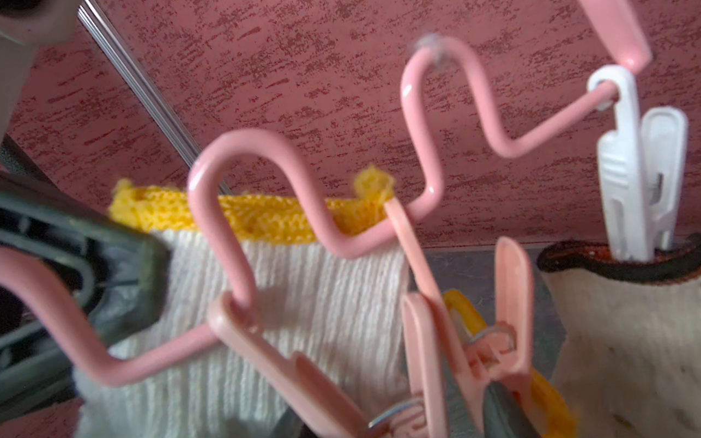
(1) how far between the spot at 688,289 and the spot at 119,262
[a] 34.6 centimeters
[b] 19.9 centimeters
[c] 11.4 centimeters
Solution: [b] 19.9 centimeters
(2) In terms of distance from the camera, does the spot at 563,220 exceed the spot at 138,336?
[a] Yes
[b] No
Solution: [a] Yes
(3) What's the length of the vector from the spot at 138,336 to the spot at 503,370?
[a] 23.9 centimeters
[b] 13.9 centimeters
[c] 8.1 centimeters
Solution: [c] 8.1 centimeters
(4) Compute the norm of the vector from the spot at 563,220 to the spot at 463,211.
[a] 16.8 centimeters
[b] 8.0 centimeters
Solution: [a] 16.8 centimeters
(5) Is it the spot at 463,211 or the spot at 119,262 that's farther from the camera?
[a] the spot at 119,262
[b] the spot at 463,211
Solution: [b] the spot at 463,211
(6) Find the distance between the spot at 503,370 and the camera.
[a] 4.0 centimeters
[b] 8.6 centimeters
[c] 1.8 centimeters
[d] 0.9 centimeters
Solution: [b] 8.6 centimeters
(7) From the camera, how far is the spot at 11,25?
[a] 5.6 centimeters
[b] 12.1 centimeters
Solution: [b] 12.1 centimeters
